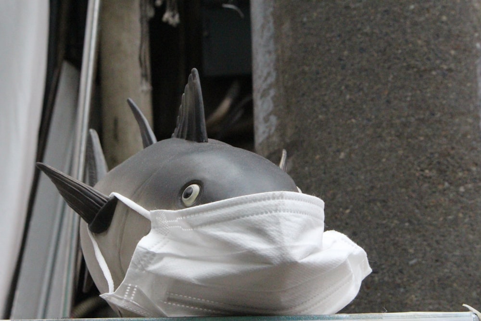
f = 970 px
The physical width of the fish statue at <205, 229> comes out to 23.2cm.
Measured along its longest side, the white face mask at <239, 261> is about 17.4cm.
